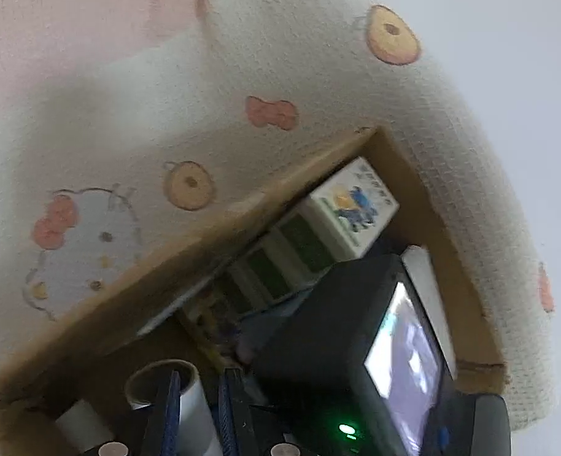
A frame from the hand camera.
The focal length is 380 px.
(1) is the spot at 336,5 nearer to camera compared to the spot at 78,332
True or false?
Solution: false
(2) is the spot at 471,174 nearer to camera compared to the spot at 275,118
True or false?
Solution: true
(3) is the spot at 230,24 nearer to camera compared to the spot at 62,267
True or false?
Solution: false
